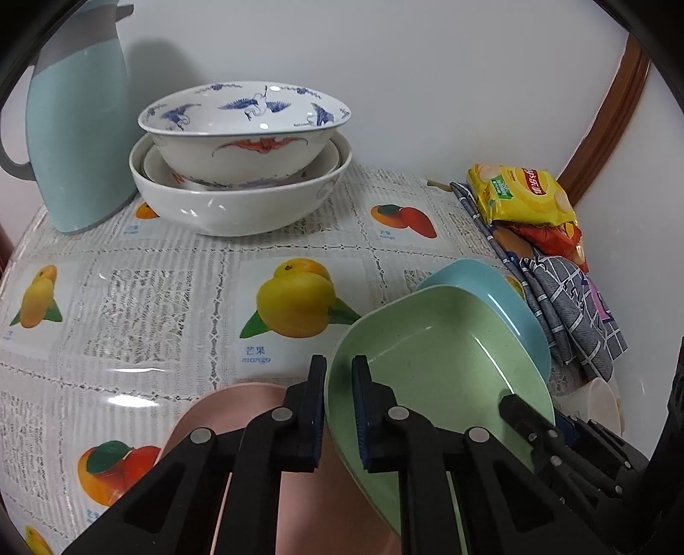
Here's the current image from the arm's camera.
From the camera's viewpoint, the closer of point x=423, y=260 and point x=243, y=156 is point x=243, y=156.
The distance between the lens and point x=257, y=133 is 12.5 cm.
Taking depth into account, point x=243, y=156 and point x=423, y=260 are 18.6 cm apart.
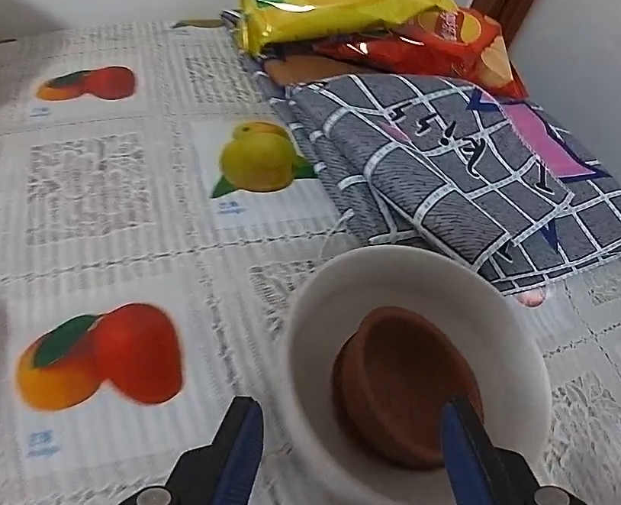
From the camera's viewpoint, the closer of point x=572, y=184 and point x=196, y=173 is point x=196, y=173.
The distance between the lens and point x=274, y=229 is 28.2 cm.
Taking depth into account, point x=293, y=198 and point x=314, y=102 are 6.5 cm apart.
